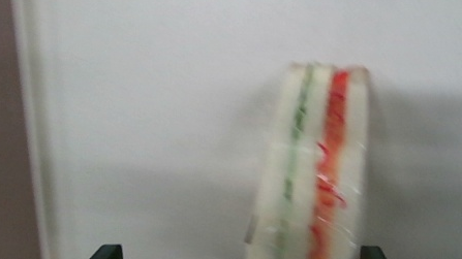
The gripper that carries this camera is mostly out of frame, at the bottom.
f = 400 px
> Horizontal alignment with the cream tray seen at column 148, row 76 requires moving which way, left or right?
left
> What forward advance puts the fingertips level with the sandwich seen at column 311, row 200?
approx. 1.0 inches
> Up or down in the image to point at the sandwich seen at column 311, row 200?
up
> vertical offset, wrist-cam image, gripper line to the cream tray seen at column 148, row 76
2.6 inches up
